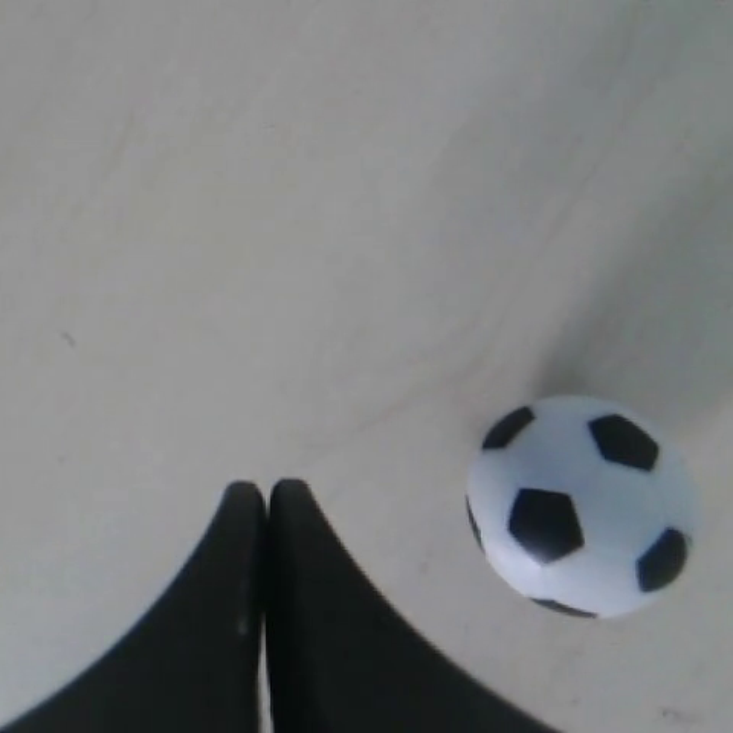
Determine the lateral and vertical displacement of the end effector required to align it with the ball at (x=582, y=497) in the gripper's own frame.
Right 4.6 centimeters; up 1.0 centimeters
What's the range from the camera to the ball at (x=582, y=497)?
11.2 centimeters
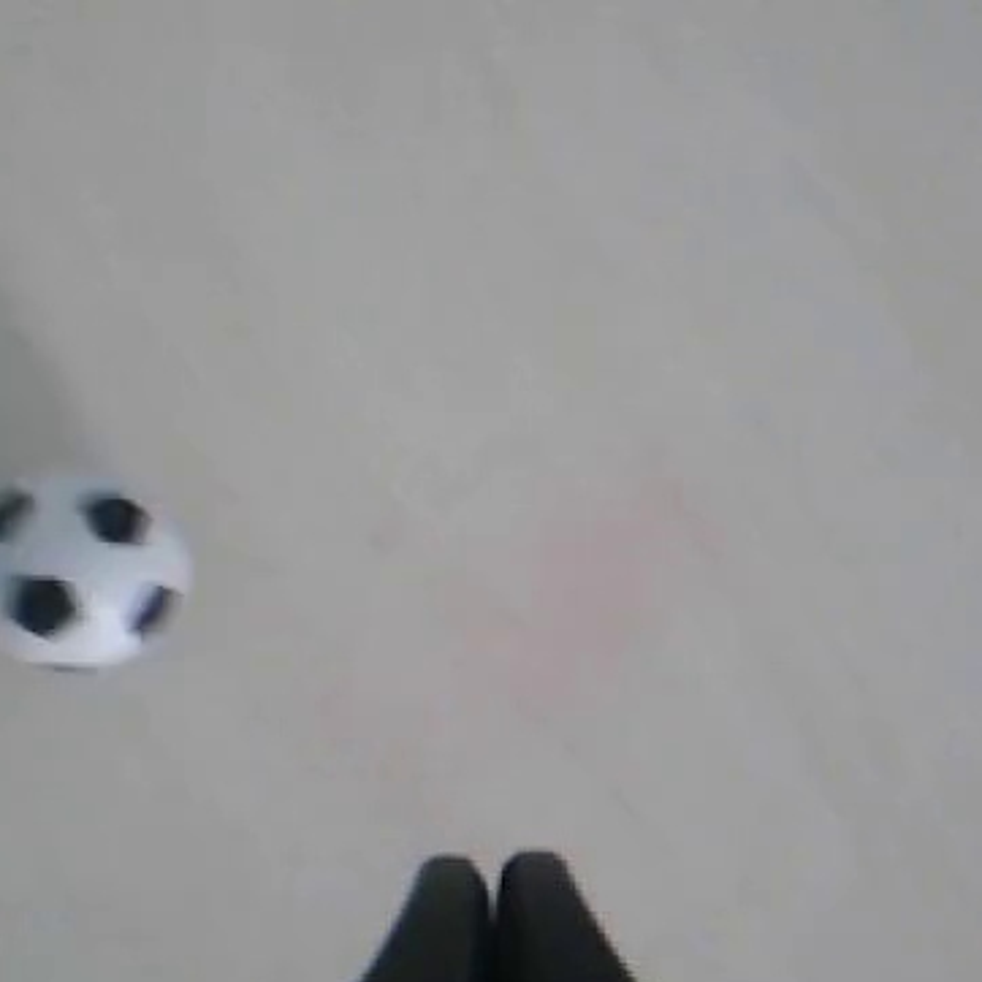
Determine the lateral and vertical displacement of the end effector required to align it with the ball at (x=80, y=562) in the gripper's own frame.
Left 6.6 centimeters; up 0.3 centimeters
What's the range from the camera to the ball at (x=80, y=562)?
21.3 centimeters
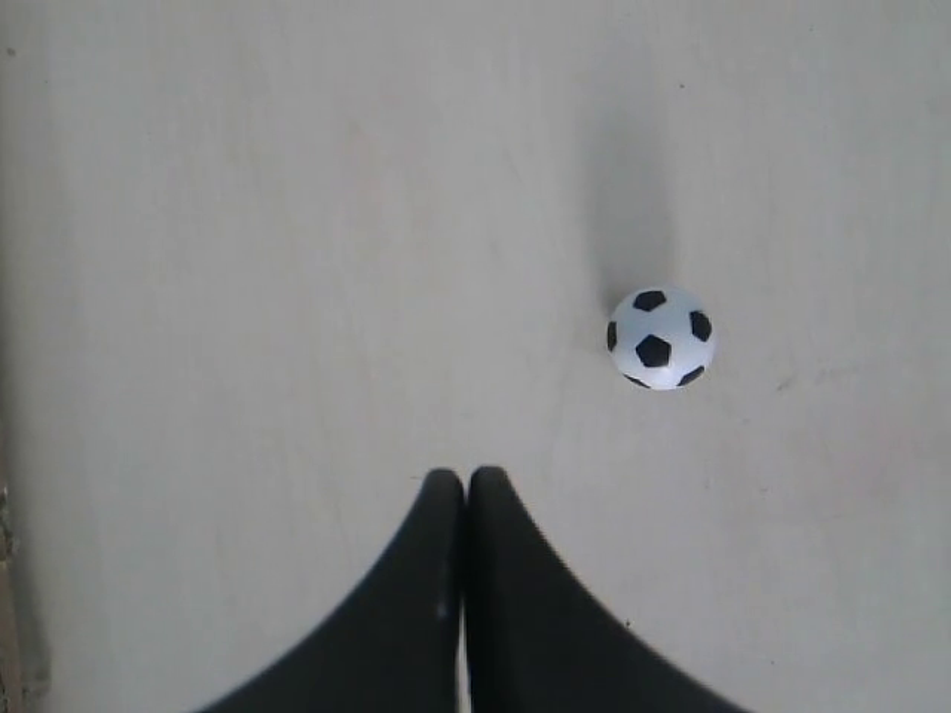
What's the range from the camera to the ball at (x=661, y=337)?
23.6 centimeters
